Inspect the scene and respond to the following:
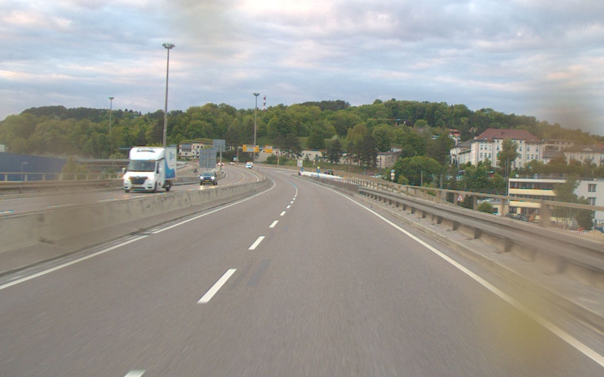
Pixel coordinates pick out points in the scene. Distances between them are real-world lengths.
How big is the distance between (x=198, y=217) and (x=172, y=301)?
53.0 feet

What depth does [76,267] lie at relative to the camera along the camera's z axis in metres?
11.7

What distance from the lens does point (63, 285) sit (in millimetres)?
9842

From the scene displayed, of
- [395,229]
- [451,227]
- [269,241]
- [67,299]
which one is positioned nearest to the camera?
[67,299]

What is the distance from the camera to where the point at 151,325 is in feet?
23.5

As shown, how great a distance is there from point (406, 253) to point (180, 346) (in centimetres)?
808

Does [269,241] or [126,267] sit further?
[269,241]

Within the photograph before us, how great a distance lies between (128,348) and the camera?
6.29m

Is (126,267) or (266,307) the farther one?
(126,267)

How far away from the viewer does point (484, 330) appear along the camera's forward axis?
6870mm

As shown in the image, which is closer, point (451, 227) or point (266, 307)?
point (266, 307)

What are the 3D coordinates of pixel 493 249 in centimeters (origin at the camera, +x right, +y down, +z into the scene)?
(361, 111, 1283)

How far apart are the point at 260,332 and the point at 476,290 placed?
3825 mm

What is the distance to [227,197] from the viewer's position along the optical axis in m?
41.7

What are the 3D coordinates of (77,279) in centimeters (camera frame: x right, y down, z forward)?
(-326, 127, 1028)

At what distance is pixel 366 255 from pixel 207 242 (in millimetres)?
4138

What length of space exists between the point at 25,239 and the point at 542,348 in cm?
997

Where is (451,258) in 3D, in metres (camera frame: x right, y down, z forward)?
(2.83, 1.27, 12.90)

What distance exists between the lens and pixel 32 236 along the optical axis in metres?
13.4

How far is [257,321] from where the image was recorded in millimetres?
7317

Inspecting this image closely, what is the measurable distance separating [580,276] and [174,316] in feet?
17.7

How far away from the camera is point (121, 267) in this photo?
456 inches

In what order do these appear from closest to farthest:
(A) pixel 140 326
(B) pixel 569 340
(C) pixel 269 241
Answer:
(B) pixel 569 340 < (A) pixel 140 326 < (C) pixel 269 241
